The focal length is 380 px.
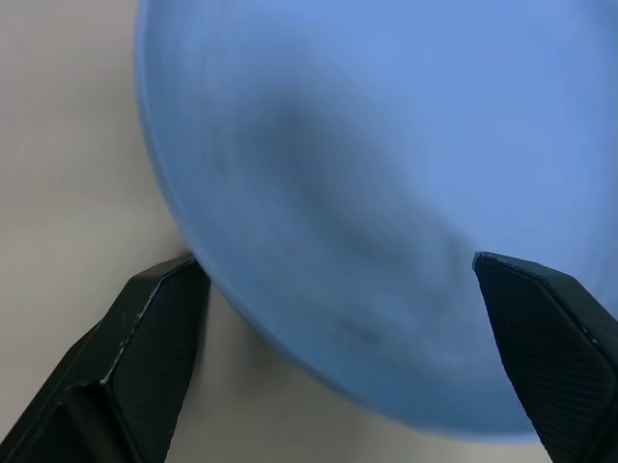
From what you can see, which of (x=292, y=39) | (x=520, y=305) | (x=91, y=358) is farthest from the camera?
(x=292, y=39)

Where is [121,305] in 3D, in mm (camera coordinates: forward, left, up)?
(67, 33, -13)

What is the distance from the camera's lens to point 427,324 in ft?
0.347

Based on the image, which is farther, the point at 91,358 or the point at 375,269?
the point at 375,269

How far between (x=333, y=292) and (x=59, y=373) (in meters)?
0.062

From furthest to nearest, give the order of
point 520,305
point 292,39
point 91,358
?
1. point 292,39
2. point 520,305
3. point 91,358

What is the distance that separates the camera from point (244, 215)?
0.322 ft

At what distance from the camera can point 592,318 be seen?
0.065m

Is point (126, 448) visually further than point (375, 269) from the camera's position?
No

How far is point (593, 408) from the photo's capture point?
0.061m

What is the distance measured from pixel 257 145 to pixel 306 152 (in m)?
0.014

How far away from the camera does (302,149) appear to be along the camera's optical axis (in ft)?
0.357

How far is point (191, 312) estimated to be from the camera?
0.083 metres

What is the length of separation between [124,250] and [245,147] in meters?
0.040

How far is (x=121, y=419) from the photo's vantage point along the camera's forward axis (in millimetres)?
60

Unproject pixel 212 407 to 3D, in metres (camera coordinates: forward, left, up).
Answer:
(0.089, 0.022, -0.041)

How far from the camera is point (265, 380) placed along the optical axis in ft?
0.312

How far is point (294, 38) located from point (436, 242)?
2.93 inches

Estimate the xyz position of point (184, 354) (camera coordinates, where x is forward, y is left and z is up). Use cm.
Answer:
(7.9, 2.6, -2.5)

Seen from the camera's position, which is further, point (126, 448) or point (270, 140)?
point (270, 140)

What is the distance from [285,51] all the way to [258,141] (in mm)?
30

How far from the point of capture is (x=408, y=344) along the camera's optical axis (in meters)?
0.102

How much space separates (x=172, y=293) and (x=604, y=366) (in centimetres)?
7.6
